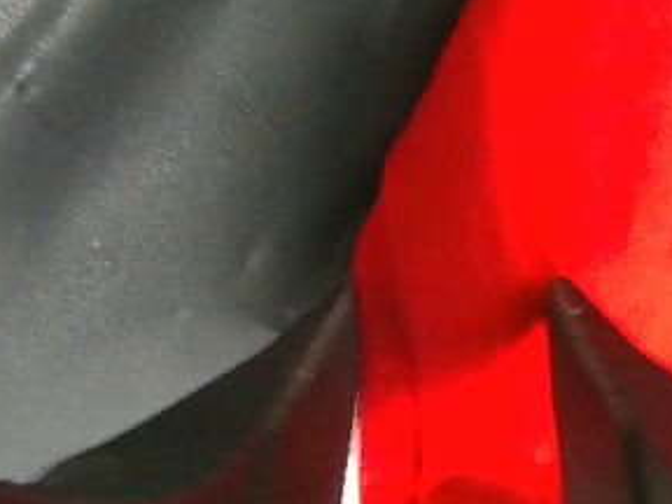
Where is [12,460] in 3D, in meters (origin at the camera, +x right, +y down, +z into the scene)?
(-0.052, 0.033, 0.160)

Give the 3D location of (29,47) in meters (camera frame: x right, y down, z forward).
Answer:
(-0.043, -0.029, 0.135)

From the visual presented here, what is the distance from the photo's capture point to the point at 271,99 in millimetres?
140

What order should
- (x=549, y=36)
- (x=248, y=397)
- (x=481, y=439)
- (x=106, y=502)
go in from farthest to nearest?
(x=481, y=439)
(x=549, y=36)
(x=248, y=397)
(x=106, y=502)

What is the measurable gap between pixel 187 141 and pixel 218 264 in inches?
0.81

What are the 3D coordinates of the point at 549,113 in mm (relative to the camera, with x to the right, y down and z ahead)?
(32, -21, 132)

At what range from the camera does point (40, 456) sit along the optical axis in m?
0.160

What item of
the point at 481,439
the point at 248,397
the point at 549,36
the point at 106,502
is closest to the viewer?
the point at 106,502

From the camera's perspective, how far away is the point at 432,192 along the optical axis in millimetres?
135

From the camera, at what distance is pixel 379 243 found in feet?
0.463

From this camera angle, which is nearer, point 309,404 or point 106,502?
point 106,502

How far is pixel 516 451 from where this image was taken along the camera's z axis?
15.1 centimetres

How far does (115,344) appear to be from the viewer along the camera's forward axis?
0.153 meters

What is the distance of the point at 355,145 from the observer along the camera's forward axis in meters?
0.143

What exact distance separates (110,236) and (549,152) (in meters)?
0.068

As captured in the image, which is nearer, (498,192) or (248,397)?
(248,397)

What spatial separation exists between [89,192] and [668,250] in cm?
9.2

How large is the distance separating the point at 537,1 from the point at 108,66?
0.063 meters

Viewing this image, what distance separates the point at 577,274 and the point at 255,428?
0.236ft

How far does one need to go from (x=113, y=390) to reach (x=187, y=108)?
4.9 cm

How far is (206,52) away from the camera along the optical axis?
136 mm

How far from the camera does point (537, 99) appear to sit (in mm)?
131

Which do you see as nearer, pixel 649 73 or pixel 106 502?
pixel 106 502
